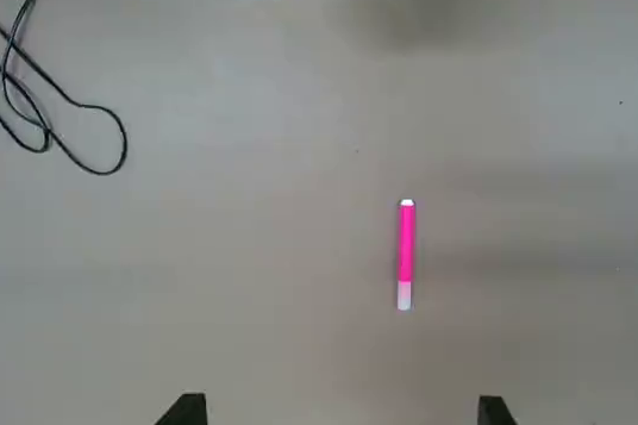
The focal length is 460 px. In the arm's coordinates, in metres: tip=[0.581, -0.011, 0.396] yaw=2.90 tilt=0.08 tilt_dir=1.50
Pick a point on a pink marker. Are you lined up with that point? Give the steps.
Pink marker: pixel (406, 247)
Going straight down, the gripper lands at: (363, 226)
Gap right in the image ≈ 0.050 m
Gap up in the image ≈ -0.024 m
Image right, in the arm's axes = (cos(yaw), sin(yaw)) = (cos(2.90), sin(2.90)) = (-0.971, 0.239)
Image up, in the arm's axes = (-sin(yaw), cos(yaw)) = (-0.239, -0.971)
Move = gap right × image right + gap up × image up = 0.050 × (-0.971, 0.239) + (-0.024) × (-0.239, -0.971) = (-0.043, 0.035) m
Goal = tip + move = (0.581, -0.011) + (-0.043, 0.035) = (0.538, 0.024) m
Length of the move = √((-0.043)² + 0.035²) = 0.055 m
Lined up (within 0.02 m)? 0.055 ≥ 0.02, so no
